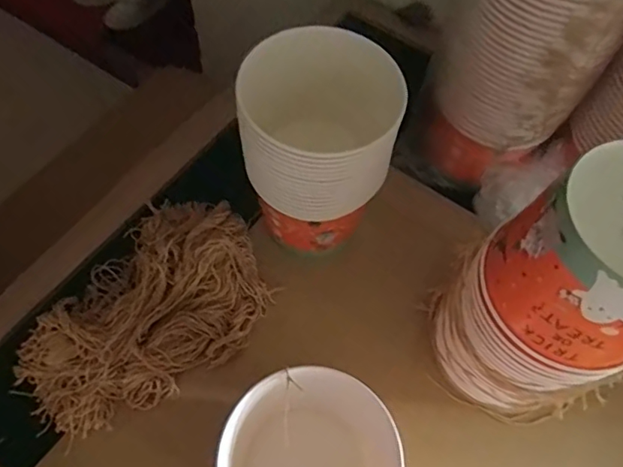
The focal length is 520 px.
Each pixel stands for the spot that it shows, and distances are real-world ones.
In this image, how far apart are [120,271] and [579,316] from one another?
52.6 centimetres

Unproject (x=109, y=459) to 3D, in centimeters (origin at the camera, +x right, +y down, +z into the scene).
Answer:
(-22.4, 25.0, 58.1)

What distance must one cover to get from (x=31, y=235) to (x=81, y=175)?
16.2 centimetres

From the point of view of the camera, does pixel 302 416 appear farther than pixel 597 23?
Yes

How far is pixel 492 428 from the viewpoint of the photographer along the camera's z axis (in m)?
0.590

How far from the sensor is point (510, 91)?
56.6cm

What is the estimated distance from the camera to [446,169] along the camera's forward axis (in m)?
0.720

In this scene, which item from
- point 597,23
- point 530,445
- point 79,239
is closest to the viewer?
point 597,23

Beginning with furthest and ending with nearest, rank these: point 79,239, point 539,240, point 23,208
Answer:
1. point 23,208
2. point 79,239
3. point 539,240

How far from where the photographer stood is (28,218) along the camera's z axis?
3.563ft

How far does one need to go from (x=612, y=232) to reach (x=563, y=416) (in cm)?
31.5

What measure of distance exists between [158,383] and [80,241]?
0.216 m

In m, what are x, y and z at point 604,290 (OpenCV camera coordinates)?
(0.203, 0.039, 0.363)

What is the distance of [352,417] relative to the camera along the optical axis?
60.0 cm

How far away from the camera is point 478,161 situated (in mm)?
698

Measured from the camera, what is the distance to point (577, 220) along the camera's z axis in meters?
0.365

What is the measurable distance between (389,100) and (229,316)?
31.3 cm

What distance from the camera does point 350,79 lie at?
22.99 inches

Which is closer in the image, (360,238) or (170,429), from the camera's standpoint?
(170,429)

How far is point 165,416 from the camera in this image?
0.598 meters

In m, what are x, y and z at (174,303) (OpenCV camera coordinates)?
(-0.163, 0.083, 0.622)

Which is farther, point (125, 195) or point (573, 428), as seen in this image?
point (125, 195)

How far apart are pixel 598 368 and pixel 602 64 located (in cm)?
30.5
